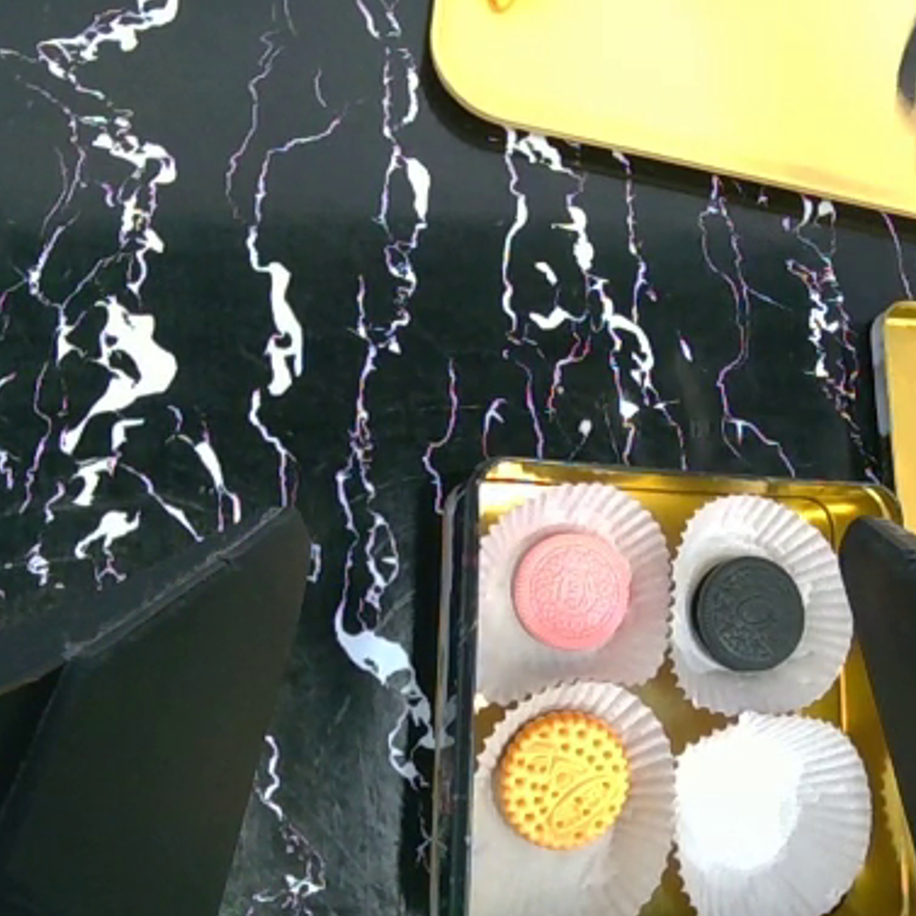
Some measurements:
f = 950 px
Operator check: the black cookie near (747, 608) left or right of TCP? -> right
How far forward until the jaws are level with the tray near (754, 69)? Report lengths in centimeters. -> 34.1
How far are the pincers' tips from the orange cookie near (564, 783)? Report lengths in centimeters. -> 22.3
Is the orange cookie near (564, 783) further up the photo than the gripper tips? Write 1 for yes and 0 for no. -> 0
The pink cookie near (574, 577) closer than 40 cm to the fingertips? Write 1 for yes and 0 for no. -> 1
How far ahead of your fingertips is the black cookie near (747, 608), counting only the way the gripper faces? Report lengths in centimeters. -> 10.6
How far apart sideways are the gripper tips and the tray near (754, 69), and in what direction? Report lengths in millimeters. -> 80 right
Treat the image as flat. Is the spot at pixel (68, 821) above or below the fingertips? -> below
